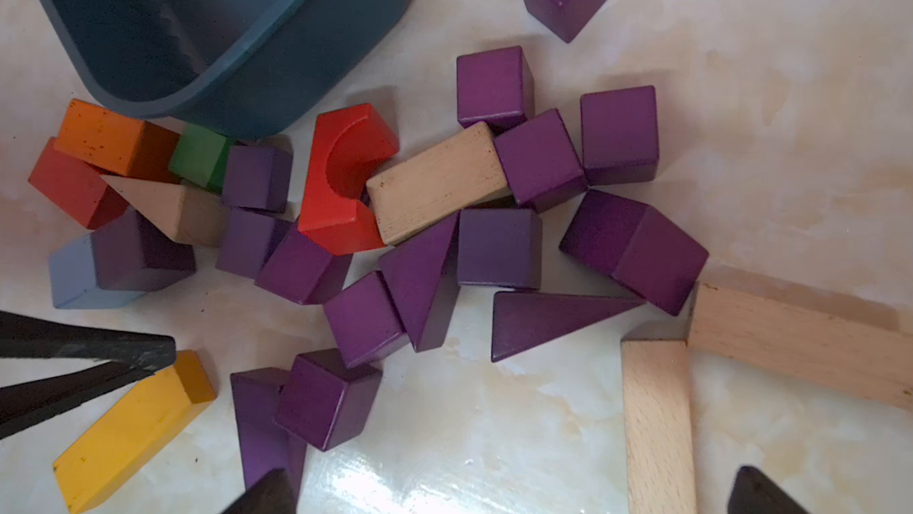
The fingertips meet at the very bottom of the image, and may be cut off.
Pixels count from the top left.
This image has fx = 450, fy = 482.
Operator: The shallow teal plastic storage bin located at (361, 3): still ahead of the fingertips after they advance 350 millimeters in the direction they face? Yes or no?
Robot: no
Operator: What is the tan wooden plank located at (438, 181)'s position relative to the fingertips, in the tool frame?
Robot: left by 30 millimeters, up by 24 millimeters, forward by 118 millimeters
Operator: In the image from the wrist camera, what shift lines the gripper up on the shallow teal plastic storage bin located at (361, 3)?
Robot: left by 68 millimeters, up by 86 millimeters
